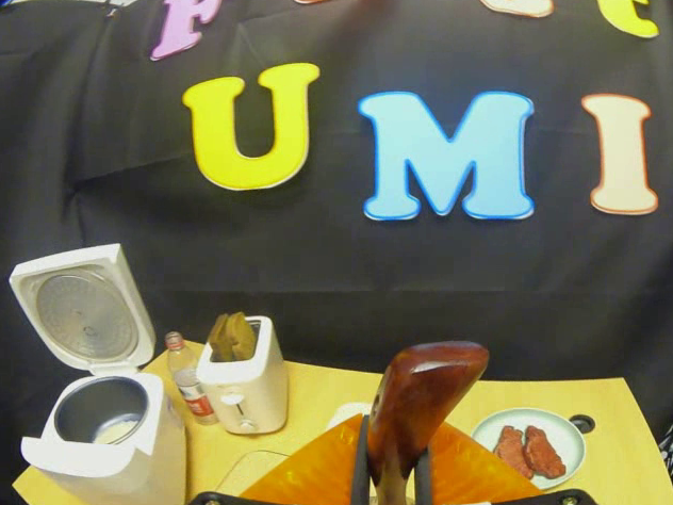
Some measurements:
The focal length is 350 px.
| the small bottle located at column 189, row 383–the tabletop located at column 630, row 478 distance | 74.8 cm |
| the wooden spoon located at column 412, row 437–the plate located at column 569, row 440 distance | 51.5 cm |
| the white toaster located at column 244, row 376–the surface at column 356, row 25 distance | 78.3 cm |
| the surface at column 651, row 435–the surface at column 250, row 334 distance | 76.5 cm |
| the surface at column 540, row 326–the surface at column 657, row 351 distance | 32.9 cm |
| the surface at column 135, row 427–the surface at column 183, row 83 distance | 79.6 cm |
